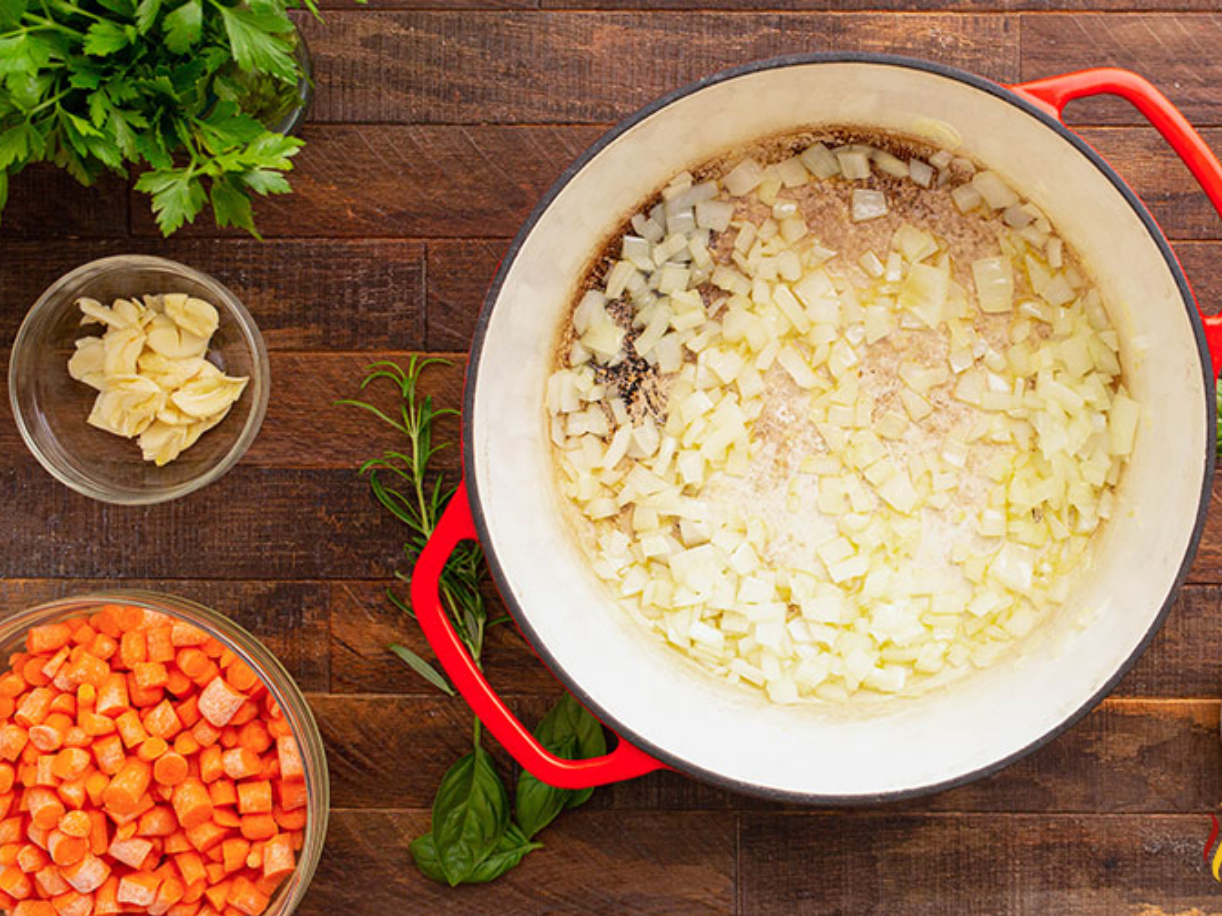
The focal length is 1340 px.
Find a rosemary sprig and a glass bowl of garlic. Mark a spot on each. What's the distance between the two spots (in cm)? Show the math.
Rosemary sprig: at (421, 505), depth ≈ 51.5 cm
Glass bowl of garlic: at (137, 379), depth ≈ 50.9 cm
Offset in the image plane ≈ 11.7 cm
Depth offset = 51.5 − 50.9 = 0.6 cm
Distance = √(offset in the image plane² + depth offset²) = √(11.7² + 0.6²) = 11.7 cm
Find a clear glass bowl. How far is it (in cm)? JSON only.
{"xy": [73, 399], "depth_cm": 52.8}
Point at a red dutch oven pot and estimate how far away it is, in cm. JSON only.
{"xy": [836, 732], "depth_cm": 51.0}
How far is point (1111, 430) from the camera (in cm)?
51.5
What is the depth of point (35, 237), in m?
0.532
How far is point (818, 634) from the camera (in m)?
0.518
